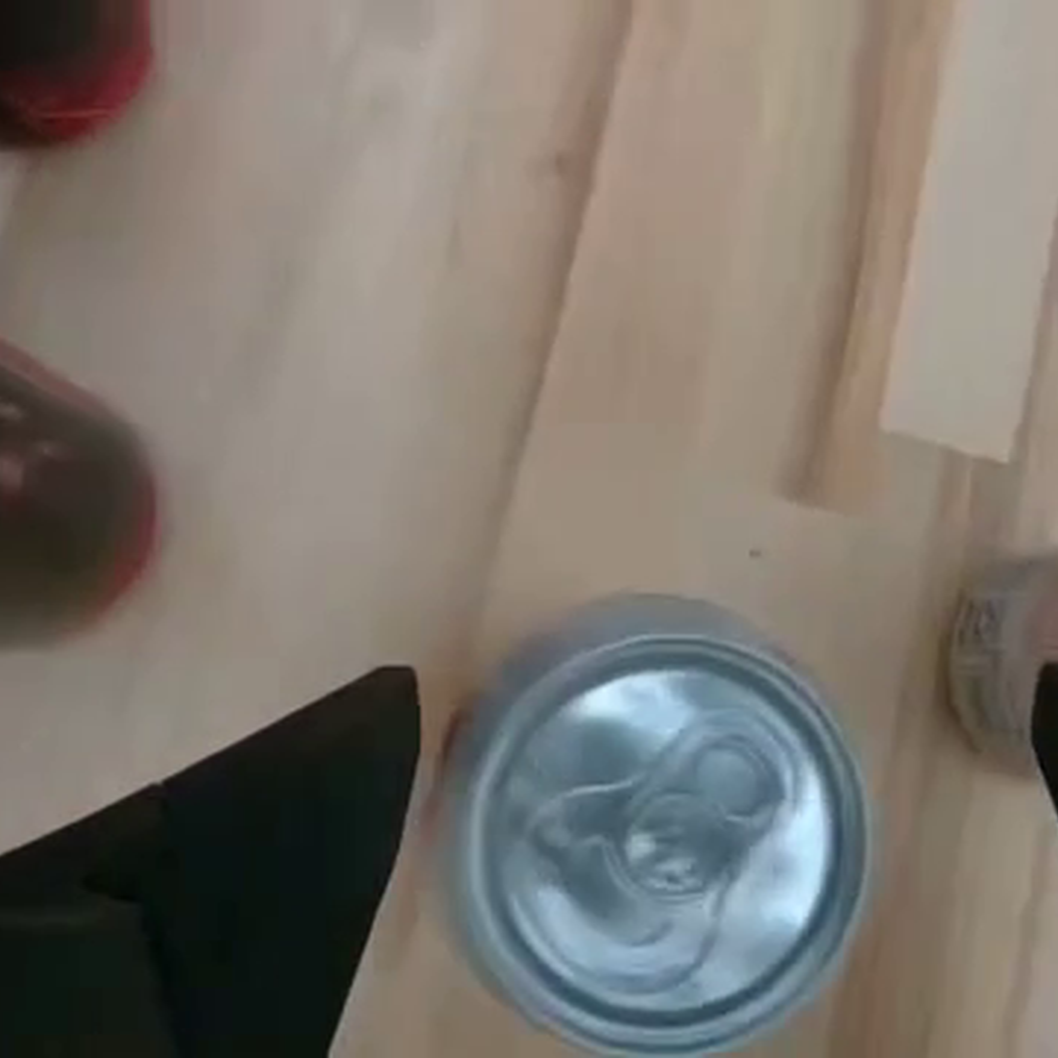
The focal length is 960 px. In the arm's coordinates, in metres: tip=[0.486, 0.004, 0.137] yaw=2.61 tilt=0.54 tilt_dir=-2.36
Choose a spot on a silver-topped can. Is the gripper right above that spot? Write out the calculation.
Silver-topped can: at (656, 824)
Where the gripper would land: (707, 696)
Error right in the picture: about -0.006 m
Error up in the picture: about -0.017 m
Picture right, in the arm's axes = (cos(yaw), sin(yaw)) = (cos(2.61), sin(2.61)) = (-0.862, 0.507)
Picture up, in the arm's axes = (-sin(yaw), cos(yaw)) = (-0.507, -0.862)
Move = error right * picture right + error up * picture up = -0.006 * (-0.862, 0.507) + (-0.017) * (-0.507, -0.862) = (0.014, 0.012) m
Goal = tip + move = (0.486, 0.004) + (0.014, 0.012) = (0.500, 0.016) m
Distance to move = sqrt(0.014^2 + 0.012^2) = 0.018 m
Lined up (within 0.02 m)? 0.018 < 0.02, so yes
